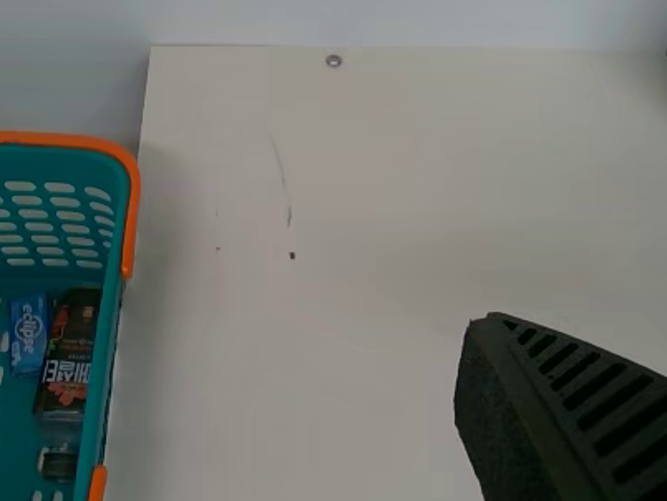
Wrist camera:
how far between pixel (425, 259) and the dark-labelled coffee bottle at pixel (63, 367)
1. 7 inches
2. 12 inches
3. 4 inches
2
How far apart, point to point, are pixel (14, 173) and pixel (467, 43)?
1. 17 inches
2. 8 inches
1
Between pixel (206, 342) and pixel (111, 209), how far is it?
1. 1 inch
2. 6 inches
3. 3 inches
2
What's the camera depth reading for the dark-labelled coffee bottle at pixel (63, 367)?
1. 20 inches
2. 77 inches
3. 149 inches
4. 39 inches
1
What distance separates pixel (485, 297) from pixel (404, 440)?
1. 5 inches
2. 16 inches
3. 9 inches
1
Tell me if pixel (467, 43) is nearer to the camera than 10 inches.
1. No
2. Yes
1
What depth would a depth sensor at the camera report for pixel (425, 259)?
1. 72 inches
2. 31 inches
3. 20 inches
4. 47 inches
3
